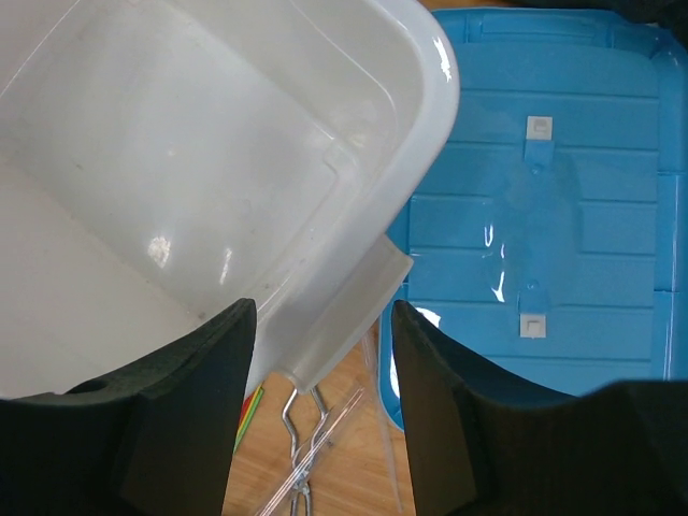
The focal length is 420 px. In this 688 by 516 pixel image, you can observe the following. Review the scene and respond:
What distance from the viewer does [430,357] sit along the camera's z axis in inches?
3.63

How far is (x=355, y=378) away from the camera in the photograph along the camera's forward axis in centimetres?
33.5

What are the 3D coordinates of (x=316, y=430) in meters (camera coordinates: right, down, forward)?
(-0.019, 0.140, 0.334)

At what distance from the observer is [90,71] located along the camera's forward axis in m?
0.34

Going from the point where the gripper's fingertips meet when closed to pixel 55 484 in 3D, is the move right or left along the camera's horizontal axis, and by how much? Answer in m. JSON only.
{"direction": "left", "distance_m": 0.028}

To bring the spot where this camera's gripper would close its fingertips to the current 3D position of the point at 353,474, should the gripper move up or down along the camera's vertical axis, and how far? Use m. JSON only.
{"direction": "down", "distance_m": 0.157}

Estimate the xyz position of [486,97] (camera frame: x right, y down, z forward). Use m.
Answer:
(0.115, -0.125, 0.330)

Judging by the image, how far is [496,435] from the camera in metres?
0.05

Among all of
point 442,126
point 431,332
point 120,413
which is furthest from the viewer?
point 442,126

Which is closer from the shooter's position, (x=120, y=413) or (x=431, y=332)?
(x=120, y=413)

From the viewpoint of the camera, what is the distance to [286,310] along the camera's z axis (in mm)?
162

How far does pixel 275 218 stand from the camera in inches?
13.27

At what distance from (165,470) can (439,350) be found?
0.198 ft

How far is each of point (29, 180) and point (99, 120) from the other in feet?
0.25

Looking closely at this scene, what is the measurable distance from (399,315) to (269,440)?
0.25 m

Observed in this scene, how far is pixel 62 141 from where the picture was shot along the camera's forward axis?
33.8 centimetres

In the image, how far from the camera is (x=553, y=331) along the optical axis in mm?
326

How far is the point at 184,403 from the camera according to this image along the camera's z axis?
0.08m

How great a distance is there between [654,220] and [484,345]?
0.548ft

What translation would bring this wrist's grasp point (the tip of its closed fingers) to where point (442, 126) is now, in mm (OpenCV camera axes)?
(46, -70, 14)

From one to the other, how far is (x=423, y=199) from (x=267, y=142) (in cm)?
13.3

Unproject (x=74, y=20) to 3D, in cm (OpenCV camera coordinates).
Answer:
(-21.8, -19.2, 33.9)

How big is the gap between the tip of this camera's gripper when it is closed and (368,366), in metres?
0.20

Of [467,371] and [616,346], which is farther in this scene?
[616,346]

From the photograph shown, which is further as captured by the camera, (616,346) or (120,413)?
(616,346)

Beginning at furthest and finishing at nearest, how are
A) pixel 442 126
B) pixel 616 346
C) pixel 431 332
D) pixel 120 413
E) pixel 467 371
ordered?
pixel 616 346
pixel 442 126
pixel 431 332
pixel 467 371
pixel 120 413

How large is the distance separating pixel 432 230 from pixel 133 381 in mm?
279
